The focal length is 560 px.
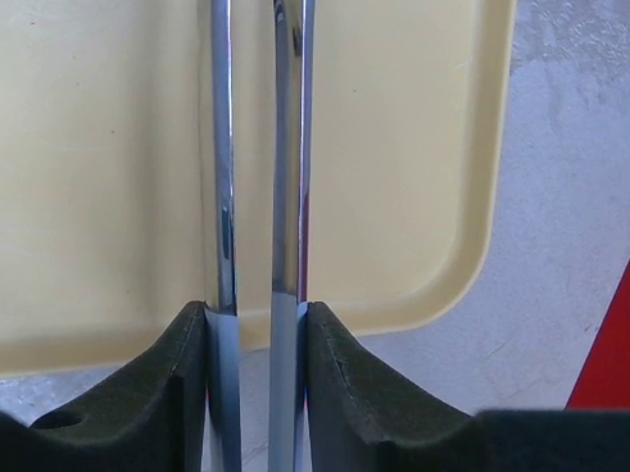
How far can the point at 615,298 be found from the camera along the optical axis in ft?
0.87

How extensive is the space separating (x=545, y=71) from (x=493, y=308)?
0.10 meters

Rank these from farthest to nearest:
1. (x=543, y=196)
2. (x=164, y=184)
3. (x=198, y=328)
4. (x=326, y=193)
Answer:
(x=543, y=196) → (x=326, y=193) → (x=164, y=184) → (x=198, y=328)

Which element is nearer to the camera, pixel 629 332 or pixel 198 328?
pixel 198 328

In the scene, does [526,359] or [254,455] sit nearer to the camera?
[254,455]

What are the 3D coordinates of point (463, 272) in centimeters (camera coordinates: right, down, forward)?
(5.6, 1.4, 21.8)

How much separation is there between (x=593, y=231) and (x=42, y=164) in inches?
8.68

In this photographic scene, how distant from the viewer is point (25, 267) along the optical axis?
16.4 centimetres

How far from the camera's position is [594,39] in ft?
0.74

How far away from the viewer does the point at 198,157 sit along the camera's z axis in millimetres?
177

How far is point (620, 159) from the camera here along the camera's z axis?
0.25 m

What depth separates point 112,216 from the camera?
171 millimetres

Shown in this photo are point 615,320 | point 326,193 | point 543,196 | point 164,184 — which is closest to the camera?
point 164,184

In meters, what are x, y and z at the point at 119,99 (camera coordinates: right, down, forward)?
(-0.059, -0.041, 0.164)

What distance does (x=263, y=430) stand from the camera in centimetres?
21.1

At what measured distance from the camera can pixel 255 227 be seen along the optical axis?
0.19m

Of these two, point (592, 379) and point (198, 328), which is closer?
point (198, 328)

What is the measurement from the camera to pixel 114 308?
17.8cm

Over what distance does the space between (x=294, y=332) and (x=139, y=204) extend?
0.07 metres

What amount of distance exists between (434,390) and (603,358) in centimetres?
8.3

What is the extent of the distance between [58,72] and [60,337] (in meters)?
0.08

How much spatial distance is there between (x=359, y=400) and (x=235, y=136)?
11.8 centimetres

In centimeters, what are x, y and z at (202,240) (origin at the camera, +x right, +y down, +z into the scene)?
(-3.8, 0.2, 18.3)
